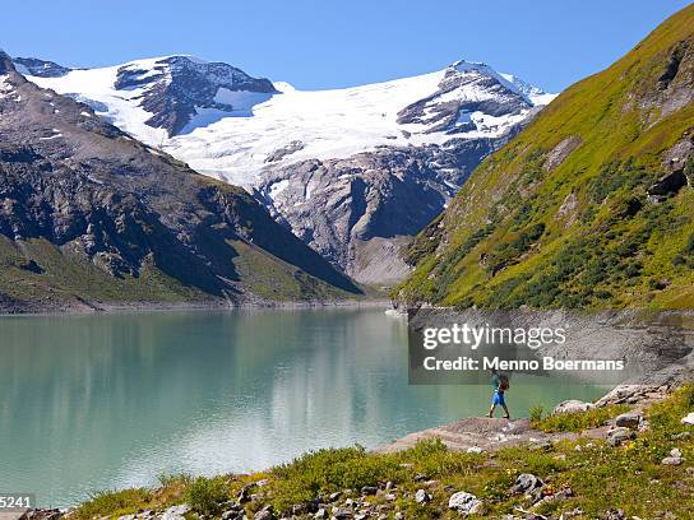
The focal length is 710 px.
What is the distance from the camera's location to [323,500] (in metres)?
23.4

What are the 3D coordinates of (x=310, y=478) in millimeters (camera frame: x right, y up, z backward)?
(-1257, -7549, -24642)

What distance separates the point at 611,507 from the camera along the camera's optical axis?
60.7 ft

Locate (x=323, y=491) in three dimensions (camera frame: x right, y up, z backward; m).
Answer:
(-0.80, -7.80, -24.07)

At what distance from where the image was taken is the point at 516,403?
77.7m

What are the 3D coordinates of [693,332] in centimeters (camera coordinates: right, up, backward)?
(3458, -720, -7182)

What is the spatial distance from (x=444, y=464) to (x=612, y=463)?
18.0 ft

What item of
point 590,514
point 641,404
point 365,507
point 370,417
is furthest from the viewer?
point 370,417

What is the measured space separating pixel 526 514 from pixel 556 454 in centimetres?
574

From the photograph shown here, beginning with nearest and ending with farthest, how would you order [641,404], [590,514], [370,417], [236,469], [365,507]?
[590,514] → [365,507] → [641,404] → [236,469] → [370,417]

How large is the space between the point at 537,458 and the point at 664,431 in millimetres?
4664

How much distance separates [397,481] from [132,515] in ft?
32.7

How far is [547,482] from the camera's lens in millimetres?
21139

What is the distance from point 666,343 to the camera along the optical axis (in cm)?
7467

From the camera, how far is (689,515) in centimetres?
1729

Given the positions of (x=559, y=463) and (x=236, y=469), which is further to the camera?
(x=236, y=469)

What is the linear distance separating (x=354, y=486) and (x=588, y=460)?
755cm

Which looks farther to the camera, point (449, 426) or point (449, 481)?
point (449, 426)

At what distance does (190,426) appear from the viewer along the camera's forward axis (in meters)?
76.2

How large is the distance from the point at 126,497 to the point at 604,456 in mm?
18840

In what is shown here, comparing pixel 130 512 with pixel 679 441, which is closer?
pixel 679 441

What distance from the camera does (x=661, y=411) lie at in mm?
26885

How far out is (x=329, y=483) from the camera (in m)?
24.5
